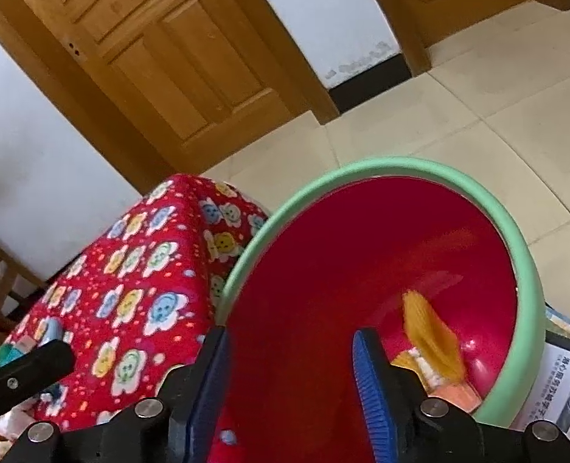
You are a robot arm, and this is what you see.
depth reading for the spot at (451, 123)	43.9 inches
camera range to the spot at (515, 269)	6.6 inches
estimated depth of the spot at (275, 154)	62.7 inches
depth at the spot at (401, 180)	10.5 inches
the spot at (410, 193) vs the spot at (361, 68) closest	The spot at (410, 193)
